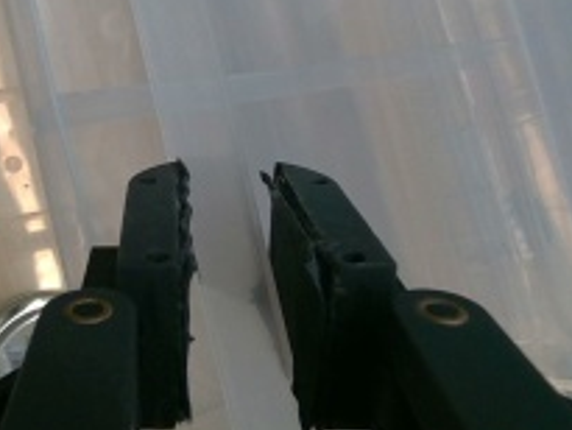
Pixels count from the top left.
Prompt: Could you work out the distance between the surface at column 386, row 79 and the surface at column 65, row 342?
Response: about 14.8cm

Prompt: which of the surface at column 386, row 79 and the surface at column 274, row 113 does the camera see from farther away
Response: the surface at column 386, row 79

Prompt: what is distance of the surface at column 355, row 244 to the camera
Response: about 8.3cm

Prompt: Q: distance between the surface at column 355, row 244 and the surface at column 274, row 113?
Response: about 8.7cm

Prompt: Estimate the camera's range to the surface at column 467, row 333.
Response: about 7.1cm

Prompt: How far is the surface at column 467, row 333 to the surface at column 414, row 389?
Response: about 1.0cm

